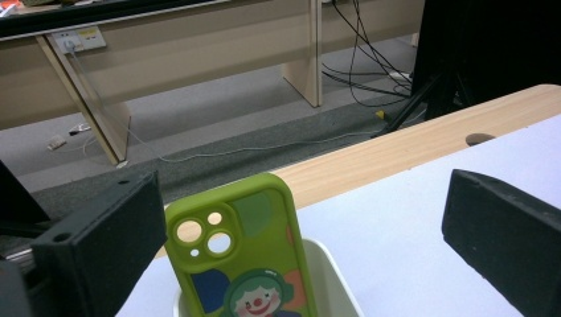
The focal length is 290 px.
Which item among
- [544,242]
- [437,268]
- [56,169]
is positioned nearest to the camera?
[544,242]

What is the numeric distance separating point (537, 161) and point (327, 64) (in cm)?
192.8

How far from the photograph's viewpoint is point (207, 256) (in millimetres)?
159

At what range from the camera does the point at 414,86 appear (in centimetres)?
142.9

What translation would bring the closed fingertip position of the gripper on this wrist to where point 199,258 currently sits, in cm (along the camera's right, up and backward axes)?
(-5.4, -4.7, -4.4)

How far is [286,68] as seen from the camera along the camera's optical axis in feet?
7.080

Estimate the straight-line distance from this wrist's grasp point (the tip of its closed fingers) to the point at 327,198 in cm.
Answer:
23.3

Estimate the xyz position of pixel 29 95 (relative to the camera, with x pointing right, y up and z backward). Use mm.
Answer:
(-1057, 270, -1206)

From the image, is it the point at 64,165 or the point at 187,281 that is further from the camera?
the point at 64,165

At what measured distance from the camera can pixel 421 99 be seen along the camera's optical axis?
4.660ft

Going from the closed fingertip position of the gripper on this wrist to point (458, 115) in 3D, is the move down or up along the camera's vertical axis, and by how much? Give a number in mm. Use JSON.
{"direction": "up", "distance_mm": 81}

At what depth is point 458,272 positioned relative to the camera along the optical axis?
25.7cm

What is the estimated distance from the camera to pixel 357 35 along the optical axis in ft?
5.354

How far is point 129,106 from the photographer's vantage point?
2.080m

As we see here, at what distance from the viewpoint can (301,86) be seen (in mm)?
1987

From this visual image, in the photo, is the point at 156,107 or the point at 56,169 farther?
the point at 156,107

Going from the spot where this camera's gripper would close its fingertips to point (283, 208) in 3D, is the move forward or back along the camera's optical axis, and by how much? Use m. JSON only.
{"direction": "forward", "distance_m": 0.052}

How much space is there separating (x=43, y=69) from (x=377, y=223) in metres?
1.471

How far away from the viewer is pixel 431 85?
1.382m

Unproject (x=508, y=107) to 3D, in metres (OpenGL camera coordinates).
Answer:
(0.388, 0.087, -0.480)

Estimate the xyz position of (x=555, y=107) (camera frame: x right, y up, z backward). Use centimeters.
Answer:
(45.0, 8.4, -46.5)

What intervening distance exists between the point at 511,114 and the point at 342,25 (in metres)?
1.304

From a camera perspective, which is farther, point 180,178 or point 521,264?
point 180,178

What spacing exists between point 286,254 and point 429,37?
4.654 ft

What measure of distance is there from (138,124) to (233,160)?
822 mm

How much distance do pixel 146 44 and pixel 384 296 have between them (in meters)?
1.448

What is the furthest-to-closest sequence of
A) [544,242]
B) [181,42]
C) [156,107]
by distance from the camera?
[156,107]
[181,42]
[544,242]
